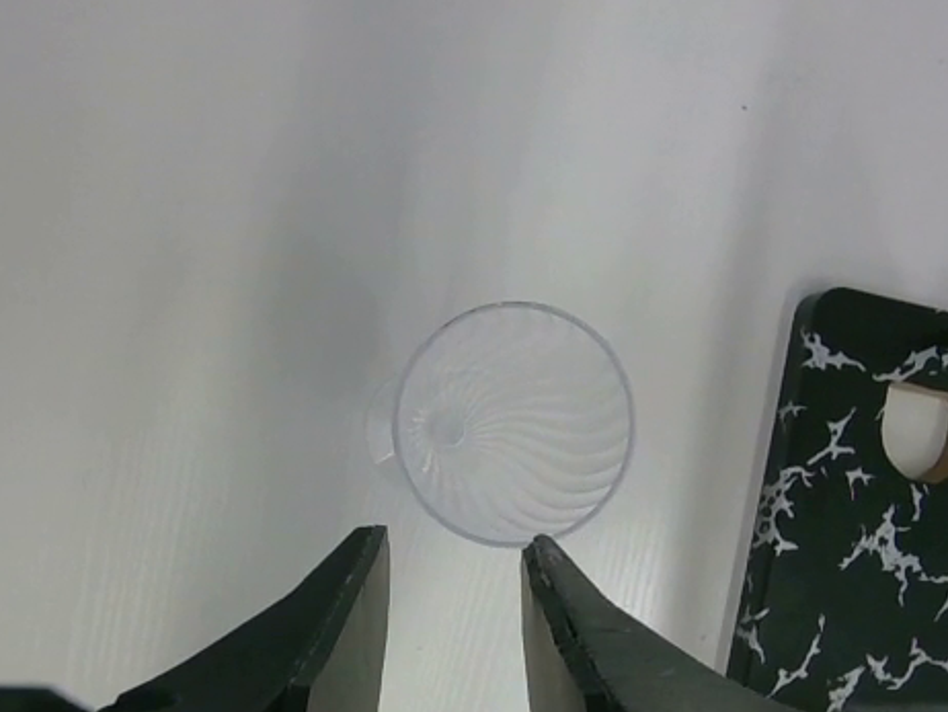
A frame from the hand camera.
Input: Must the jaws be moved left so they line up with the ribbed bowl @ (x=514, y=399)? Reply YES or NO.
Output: NO
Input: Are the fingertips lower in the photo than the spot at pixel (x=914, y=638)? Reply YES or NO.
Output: NO
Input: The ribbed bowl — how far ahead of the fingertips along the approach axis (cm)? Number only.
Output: 5.1
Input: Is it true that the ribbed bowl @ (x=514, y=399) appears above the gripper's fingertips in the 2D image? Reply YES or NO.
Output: YES
